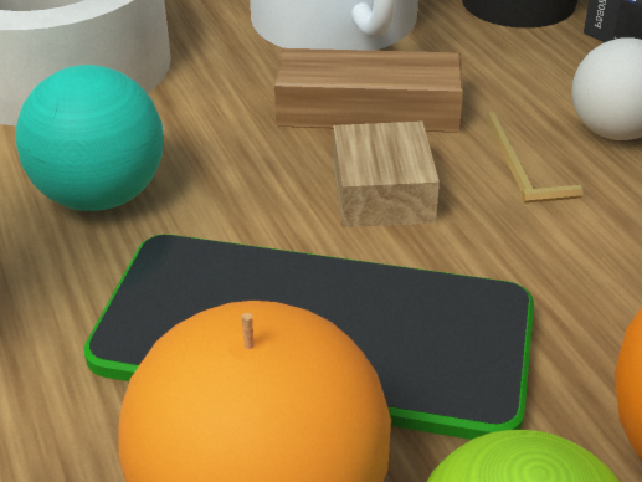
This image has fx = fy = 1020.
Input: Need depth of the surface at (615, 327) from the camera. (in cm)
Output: 35.5 cm
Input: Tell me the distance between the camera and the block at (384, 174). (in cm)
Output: 39.1 cm
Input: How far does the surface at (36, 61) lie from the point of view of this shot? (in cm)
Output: 43.5 cm
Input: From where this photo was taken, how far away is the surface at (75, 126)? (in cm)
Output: 36.8 cm
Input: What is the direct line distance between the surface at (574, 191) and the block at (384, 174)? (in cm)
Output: 7.9 cm
